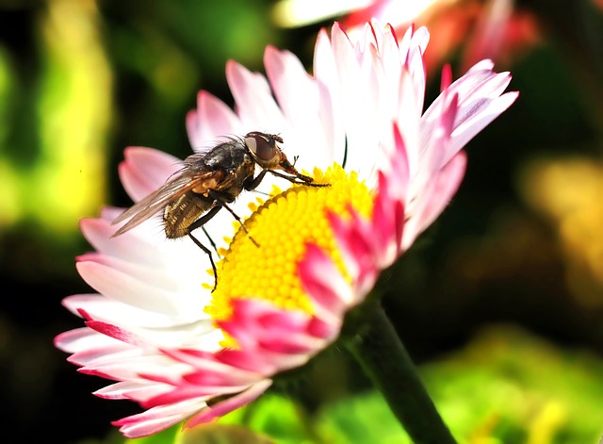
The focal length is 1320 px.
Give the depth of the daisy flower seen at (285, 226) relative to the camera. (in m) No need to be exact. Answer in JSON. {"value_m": 0.06}
